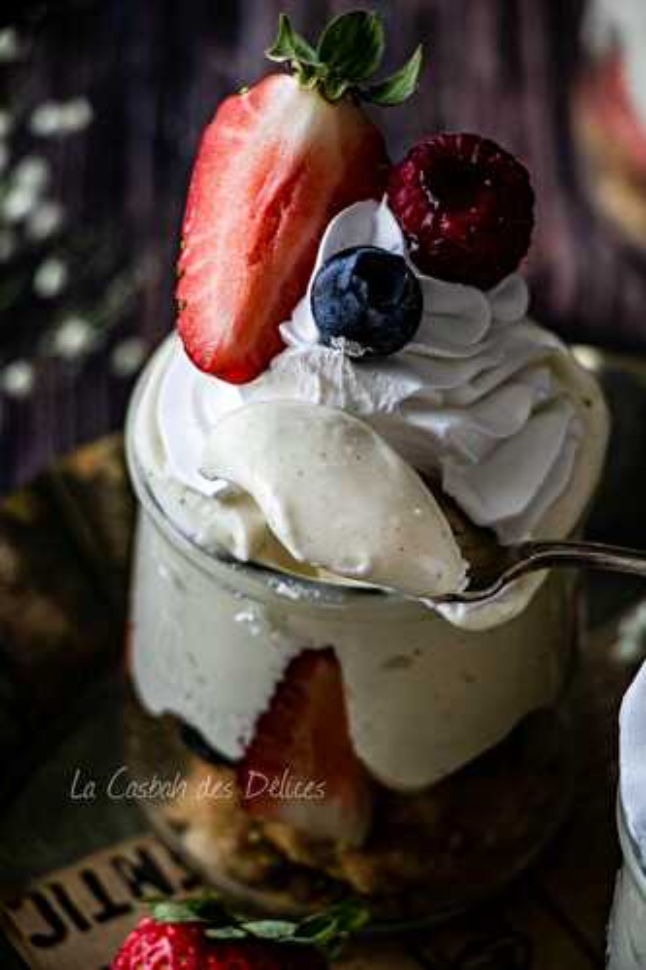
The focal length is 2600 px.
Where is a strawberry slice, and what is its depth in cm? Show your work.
Location: (278, 189)
Endpoints: (200, 367), (359, 10)
Span in the image = sqrt((359 - 200)^2 + (367 - 10)^2) = 391 px
True span: about 5.7 cm
Depth = focal length * true span / span in the image = 2600 * 5.7 / 391 = 37.9 cm
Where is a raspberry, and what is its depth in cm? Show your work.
Location: (462, 208)
Endpoints: (425, 140), (501, 278)
Span in the image = sqrt((501 - 425)^2 + (278 - 140)^2) = 158 px
True span: about 2.3 cm
Depth = focal length * true span / span in the image = 2600 * 2.3 / 158 = 37.8 cm
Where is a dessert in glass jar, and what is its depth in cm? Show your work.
Location: (354, 503)
Endpoints: (354, 14), (385, 914)
Span in the image = sqrt((385 - 354)^2 + (914 - 14)^2) = 901 px
True span: about 13.3 cm
Depth = focal length * true span / span in the image = 2600 * 13.3 / 901 = 38.4 cm
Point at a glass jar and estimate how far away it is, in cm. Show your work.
Location: (387, 709)
Endpoints: (130, 650), (565, 802)
Span in the image = sqrt((565 - 130)^2 + (802 - 650)^2) = 461 px
True span: about 7.2 cm
Depth = focal length * true span / span in the image = 2600 * 7.2 / 461 = 40.6 cm
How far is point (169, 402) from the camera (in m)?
0.402
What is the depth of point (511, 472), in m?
0.386
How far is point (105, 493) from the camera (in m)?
0.472
